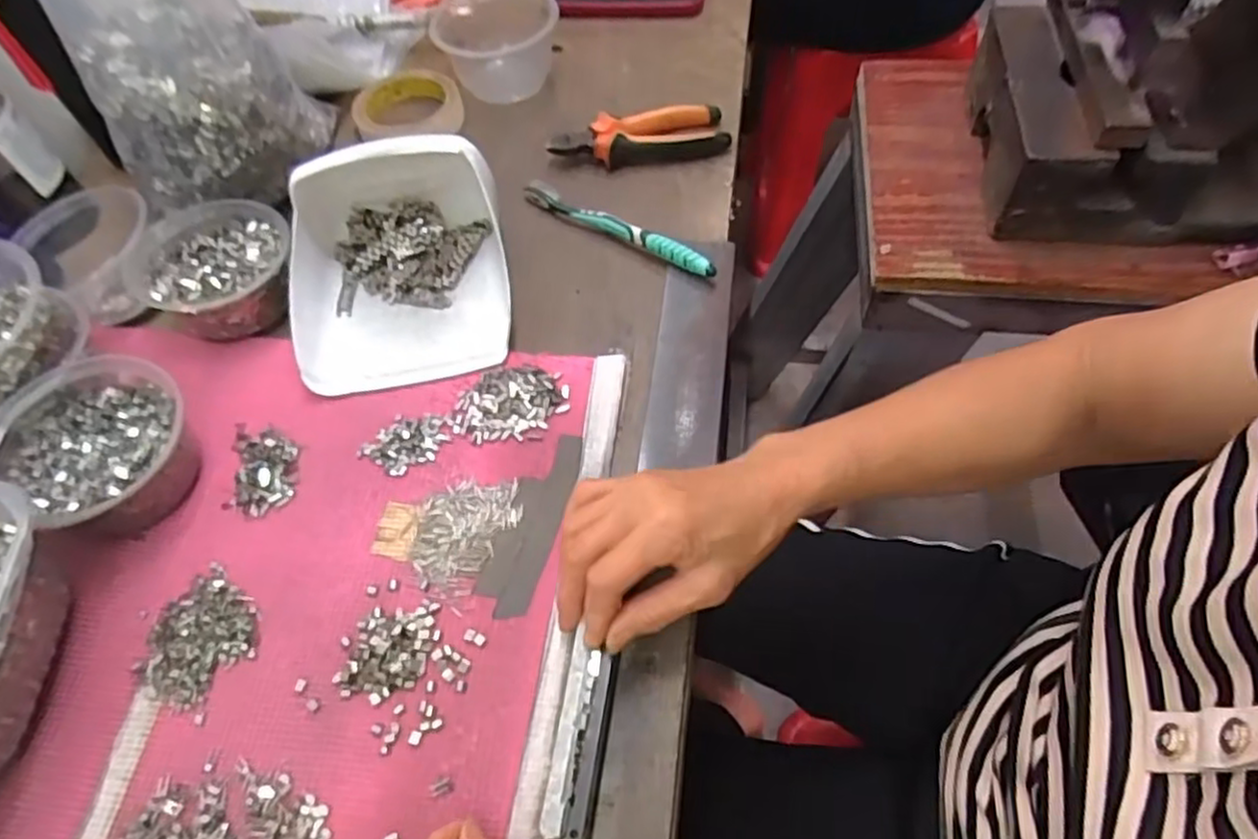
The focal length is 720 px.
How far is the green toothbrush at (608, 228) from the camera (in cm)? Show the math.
Edge pixels: (525, 195), (716, 271)
Actual span across the line of sight ≈ 16.1 cm
Span in pixels = √((716 − 525)² + (271 − 195)²) = 206 px
Depth = focal length × actual span / span in pixels = 720 × 16.1 / 206 = 56.3 cm
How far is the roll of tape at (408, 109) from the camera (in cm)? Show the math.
Edge pixels: (351, 109), (463, 101)
Actual span across the line of sight ≈ 10.5 cm
Span in pixels = √((463 − 351)² + (109 − 101)²) = 112 px
Depth = focal length × actual span / span in pixels = 720 × 10.5 / 112 = 67.5 cm
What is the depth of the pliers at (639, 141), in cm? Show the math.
Edge pixels: (547, 152), (729, 133)
Actual span across the line of sight ≈ 15.7 cm
Span in pixels = √((729 − 547)² + (152 − 133)²) = 183 px
Depth = focal length × actual span / span in pixels = 720 × 15.7 / 183 = 61.8 cm
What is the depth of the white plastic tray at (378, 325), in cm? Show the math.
Edge pixels: (399, 136), (399, 388)
Actual span across the line of sight ≈ 18.0 cm
Span in pixels = 388 − 136 = 252 px
Depth = focal length × actual span / span in pixels = 720 × 18.0 / 252 = 51.4 cm
